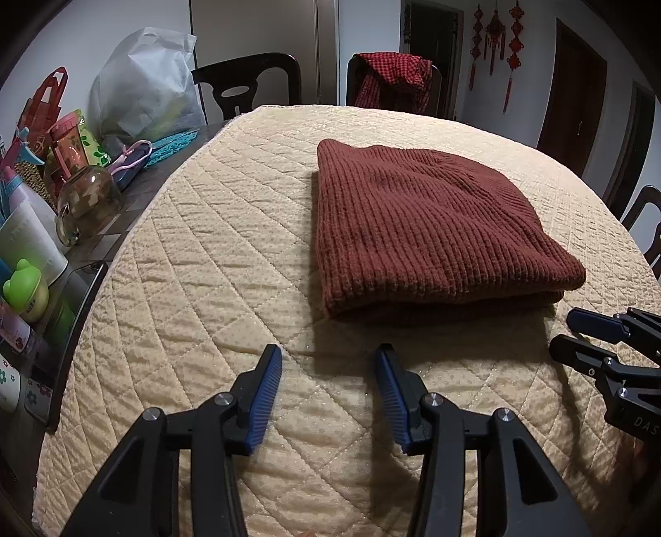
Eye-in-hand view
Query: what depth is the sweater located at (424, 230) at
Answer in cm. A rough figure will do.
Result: Roughly 12 centimeters.
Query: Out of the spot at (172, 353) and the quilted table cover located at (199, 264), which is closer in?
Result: That would be the spot at (172, 353).
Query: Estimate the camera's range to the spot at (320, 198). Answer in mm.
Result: I'd estimate 160 millimeters.
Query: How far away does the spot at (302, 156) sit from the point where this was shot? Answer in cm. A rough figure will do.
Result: That's 29 centimeters.
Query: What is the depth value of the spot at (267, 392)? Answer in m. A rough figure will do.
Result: Around 0.09 meters.
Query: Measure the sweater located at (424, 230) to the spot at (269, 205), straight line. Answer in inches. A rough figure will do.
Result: It comes to 6 inches.
